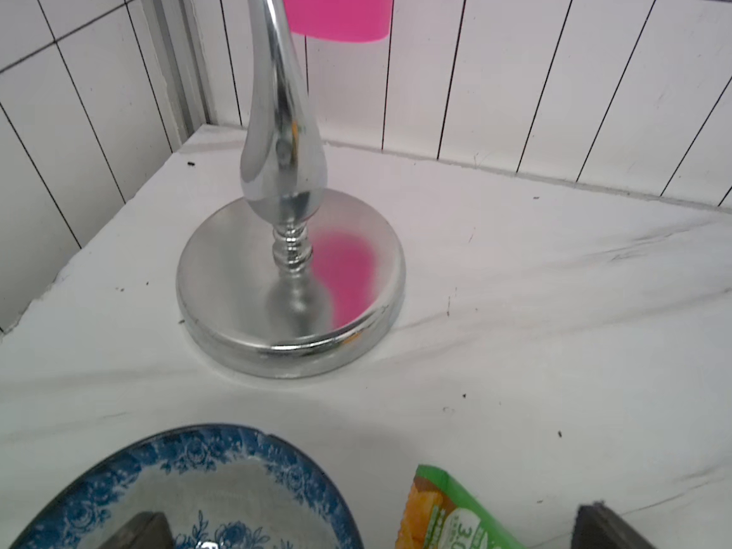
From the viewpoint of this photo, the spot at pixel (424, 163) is 38.7 centimetres away.
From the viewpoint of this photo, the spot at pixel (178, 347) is 24.6 centimetres away.
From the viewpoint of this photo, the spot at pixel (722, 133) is 36.1 centimetres away.
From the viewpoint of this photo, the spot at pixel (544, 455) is 21.4 centimetres away.
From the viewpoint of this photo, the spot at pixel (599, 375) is 24.7 centimetres away.
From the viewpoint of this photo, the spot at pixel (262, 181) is 22.1 centimetres away.
